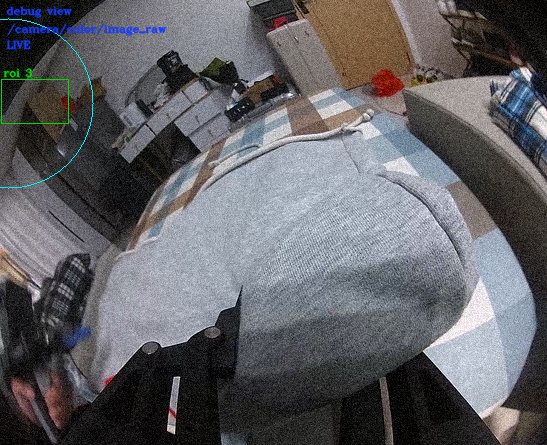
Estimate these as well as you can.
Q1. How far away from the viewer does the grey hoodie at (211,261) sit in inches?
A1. 7.1 inches

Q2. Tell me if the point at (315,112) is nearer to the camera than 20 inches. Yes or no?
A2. yes

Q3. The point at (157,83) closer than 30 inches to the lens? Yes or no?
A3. no

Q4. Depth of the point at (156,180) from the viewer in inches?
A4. 64.8 inches

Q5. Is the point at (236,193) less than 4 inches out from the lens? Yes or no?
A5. no

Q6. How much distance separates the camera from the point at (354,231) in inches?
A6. 3.1 inches

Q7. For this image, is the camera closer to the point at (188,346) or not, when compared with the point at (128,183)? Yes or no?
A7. yes

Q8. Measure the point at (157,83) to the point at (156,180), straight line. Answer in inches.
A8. 35.2 inches

